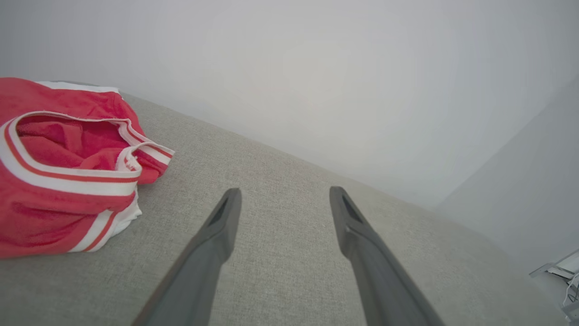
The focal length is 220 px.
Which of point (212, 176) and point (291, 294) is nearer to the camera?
point (291, 294)

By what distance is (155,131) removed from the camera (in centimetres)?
29.7

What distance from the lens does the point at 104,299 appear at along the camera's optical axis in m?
0.144

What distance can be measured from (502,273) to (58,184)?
0.567 metres

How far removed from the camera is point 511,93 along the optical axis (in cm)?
51.7

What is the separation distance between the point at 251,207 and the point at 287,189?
64 millimetres

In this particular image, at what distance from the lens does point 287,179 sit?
0.314m

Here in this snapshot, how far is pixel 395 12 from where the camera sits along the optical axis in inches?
16.10

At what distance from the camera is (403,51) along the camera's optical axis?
0.451 metres

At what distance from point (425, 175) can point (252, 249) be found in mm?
635

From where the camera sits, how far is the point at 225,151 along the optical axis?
12.44 inches

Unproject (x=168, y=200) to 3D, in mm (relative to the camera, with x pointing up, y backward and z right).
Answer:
(-43, -221, -120)

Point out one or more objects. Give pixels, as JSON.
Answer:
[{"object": "jersey", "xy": [59, 171]}]

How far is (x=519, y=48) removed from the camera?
45.4 cm

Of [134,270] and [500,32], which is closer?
[134,270]

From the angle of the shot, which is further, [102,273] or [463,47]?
[463,47]

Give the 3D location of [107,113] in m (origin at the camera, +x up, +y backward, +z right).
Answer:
(0.048, -0.240, -0.199)

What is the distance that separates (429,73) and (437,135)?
18.0cm
